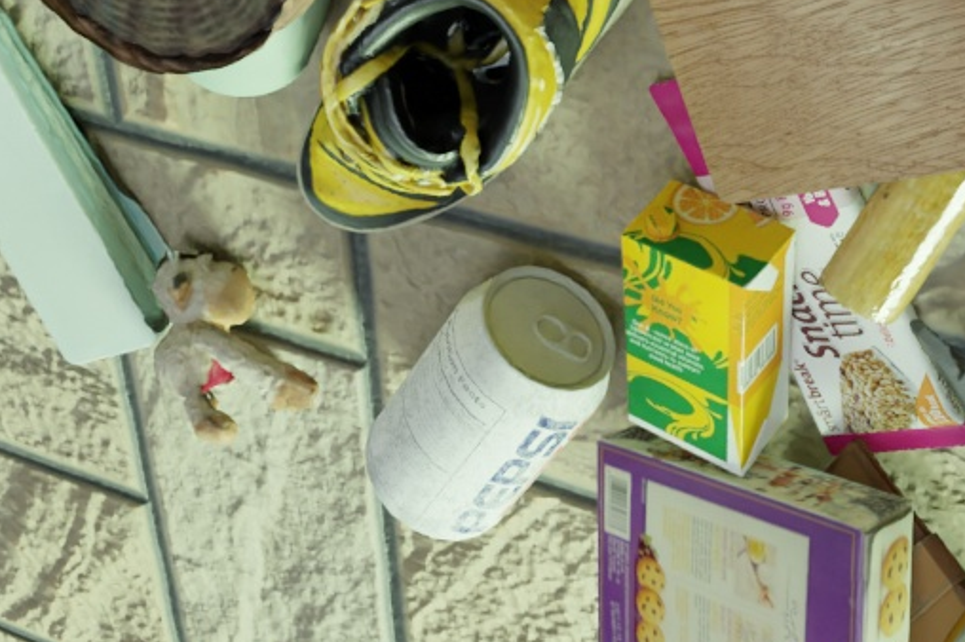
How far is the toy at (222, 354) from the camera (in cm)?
91.0
